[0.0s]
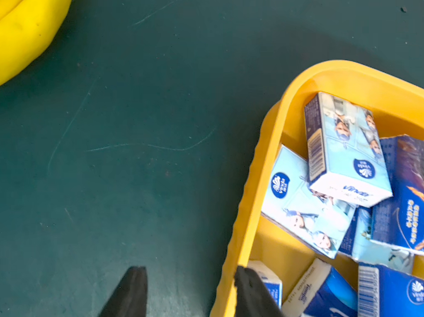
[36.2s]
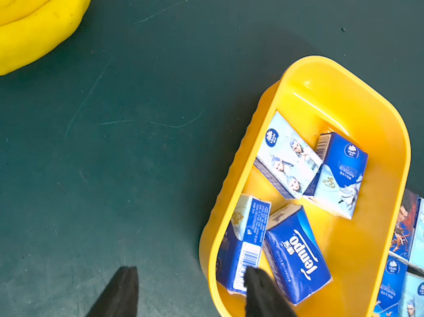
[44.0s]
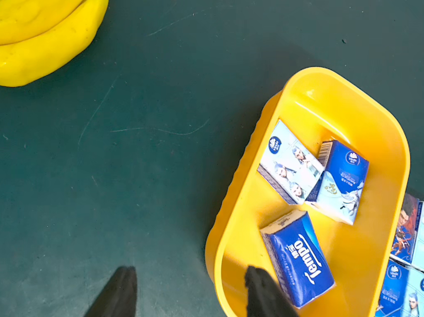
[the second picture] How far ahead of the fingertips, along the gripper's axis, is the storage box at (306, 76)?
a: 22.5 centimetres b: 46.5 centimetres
a
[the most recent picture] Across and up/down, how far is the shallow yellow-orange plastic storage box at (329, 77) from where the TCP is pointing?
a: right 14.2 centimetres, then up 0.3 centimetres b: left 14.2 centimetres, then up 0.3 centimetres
a
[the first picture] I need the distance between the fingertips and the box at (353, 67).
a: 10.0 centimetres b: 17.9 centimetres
b
